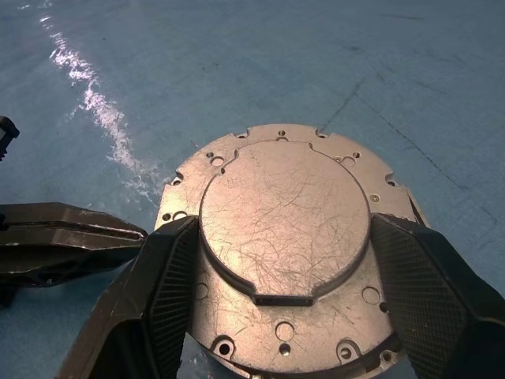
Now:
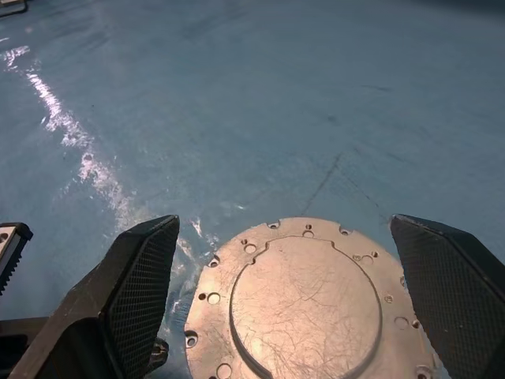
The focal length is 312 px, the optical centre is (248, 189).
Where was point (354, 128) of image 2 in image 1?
[379, 56]
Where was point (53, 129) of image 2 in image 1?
[62, 62]
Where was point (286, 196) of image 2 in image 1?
[299, 121]
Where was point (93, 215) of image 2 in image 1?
[97, 138]
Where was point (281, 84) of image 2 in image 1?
[301, 15]
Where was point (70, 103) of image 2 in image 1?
[81, 37]
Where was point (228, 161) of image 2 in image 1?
[239, 88]
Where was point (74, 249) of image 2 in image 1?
[76, 169]
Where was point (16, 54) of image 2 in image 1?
out of view
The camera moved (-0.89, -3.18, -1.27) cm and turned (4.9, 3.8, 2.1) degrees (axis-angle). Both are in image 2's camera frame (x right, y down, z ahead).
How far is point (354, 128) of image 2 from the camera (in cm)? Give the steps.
Same point in image 1: (379, 56)
Lens distortion: small
Without the rotation = (379, 56) rotated by (-4.9, -3.8, -2.1) degrees = (347, 85)
Disparity in y = 85 − 128 = -43 px
Pixels from centre = 85 − 189 = -104 px
Depth = (focal length × move down − pixels from centre × move ahead) ÷ disparity = (312 × (-3.18) − (-104) × (-1.27)) ÷ (-43) = (-992.16 − 132.08) ÷ (-43) = -1124.24 ÷ (-43) = 26.1 cm
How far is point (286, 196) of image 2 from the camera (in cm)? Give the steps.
Same point in image 1: (299, 121)
Lens distortion: small
Without the rotation = (299, 121) rotated by (-4.9, -3.8, -2.1) degrees = (275, 148)
Disparity in y = 148 − 196 = -48 px
Pixels from centre = 148 − 189 = -41 px
Depth = (focal length × move down − pixels from centre × move ahead) ÷ disparity = (312 × (-3.18) − (-41) × (-1.27)) ÷ (-48) = (-992.16 − 52.07) ÷ (-48) = -1044.23 ÷ (-48) = 21.8 cm
